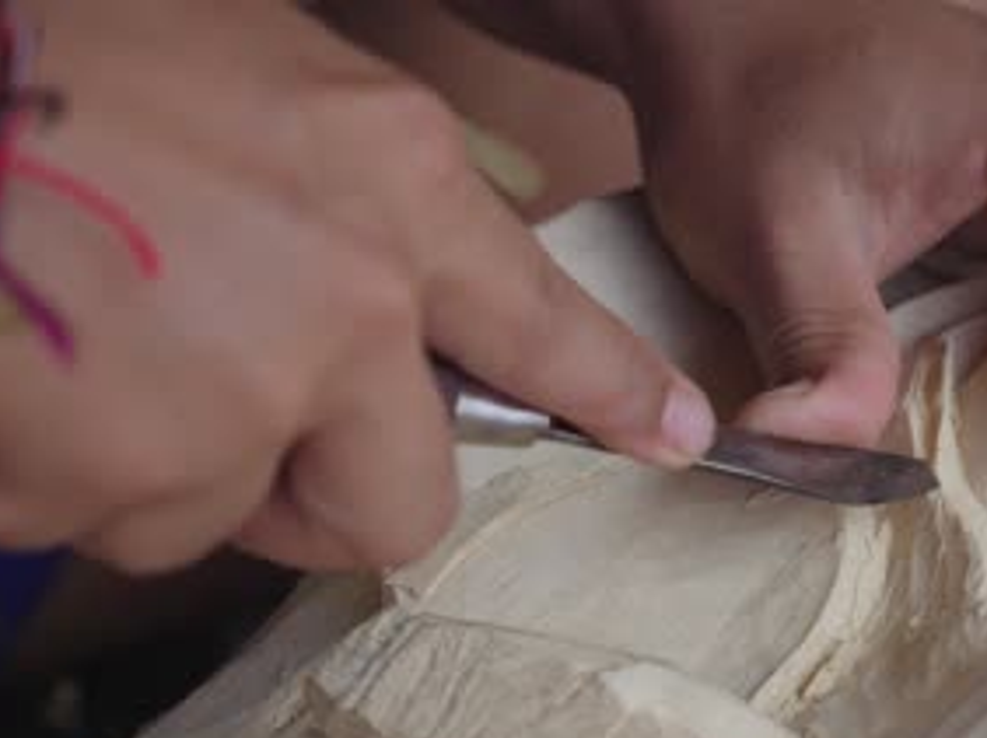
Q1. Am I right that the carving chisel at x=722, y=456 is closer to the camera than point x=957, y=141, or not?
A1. Yes.

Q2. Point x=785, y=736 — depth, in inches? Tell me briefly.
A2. The depth of point x=785, y=736 is 23.6 inches.

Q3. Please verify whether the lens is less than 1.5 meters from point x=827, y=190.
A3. Yes.

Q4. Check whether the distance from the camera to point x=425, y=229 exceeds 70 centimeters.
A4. No.

